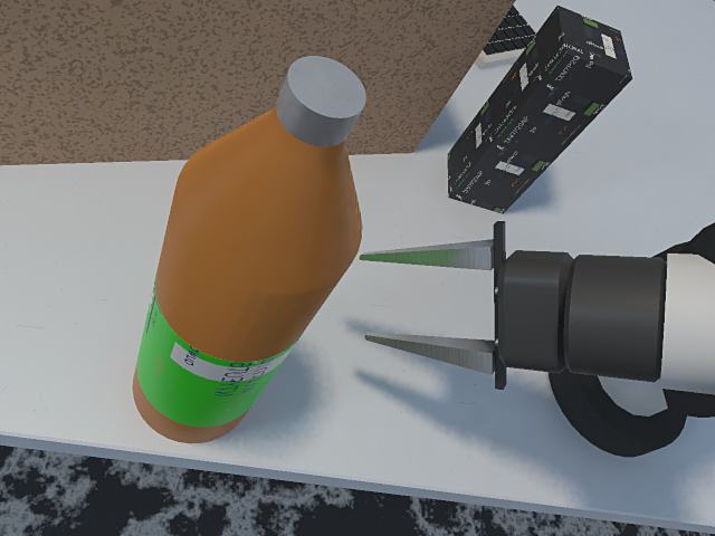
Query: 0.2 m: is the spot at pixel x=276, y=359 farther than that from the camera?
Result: Yes.
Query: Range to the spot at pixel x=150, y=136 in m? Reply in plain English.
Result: 0.539 m.
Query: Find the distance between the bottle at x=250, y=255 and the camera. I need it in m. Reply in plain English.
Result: The bottle at x=250, y=255 sits about 0.264 m away.
